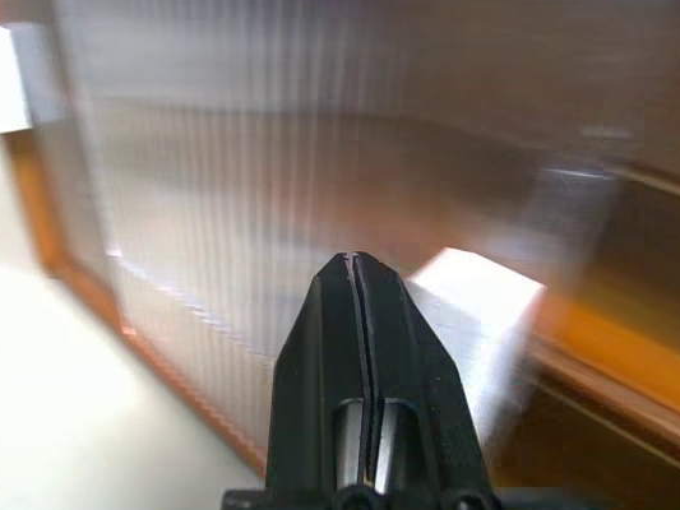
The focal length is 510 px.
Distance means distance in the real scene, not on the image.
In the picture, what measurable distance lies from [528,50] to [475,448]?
8.7 centimetres

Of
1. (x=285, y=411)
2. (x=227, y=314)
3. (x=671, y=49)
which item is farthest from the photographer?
(x=227, y=314)

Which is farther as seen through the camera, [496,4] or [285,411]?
[496,4]

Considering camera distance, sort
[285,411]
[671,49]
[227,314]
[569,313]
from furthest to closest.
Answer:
[227,314], [569,313], [671,49], [285,411]

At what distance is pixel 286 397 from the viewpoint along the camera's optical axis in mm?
74

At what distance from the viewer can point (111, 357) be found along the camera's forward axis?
0.31m

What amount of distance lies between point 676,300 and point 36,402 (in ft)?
1.01

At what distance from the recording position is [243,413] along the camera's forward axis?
0.698ft

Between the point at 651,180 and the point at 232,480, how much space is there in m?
0.23

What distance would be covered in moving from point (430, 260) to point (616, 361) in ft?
0.19

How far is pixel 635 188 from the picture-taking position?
0.11 metres

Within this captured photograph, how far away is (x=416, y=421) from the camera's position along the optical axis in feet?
0.23

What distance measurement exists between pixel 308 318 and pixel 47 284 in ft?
1.11

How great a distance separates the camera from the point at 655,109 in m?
0.11

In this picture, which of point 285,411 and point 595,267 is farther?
point 595,267

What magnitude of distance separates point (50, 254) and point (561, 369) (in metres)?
0.34

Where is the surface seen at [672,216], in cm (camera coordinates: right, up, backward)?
(7.3, 0.9, -11.3)

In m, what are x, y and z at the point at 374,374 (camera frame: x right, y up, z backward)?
(0.005, -0.017, -0.075)

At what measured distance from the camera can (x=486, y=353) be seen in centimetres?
11.3

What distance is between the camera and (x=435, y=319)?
112 millimetres

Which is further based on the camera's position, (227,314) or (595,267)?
(227,314)

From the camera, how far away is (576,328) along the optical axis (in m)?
0.14

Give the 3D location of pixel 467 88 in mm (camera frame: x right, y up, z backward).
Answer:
(30, 39, -118)
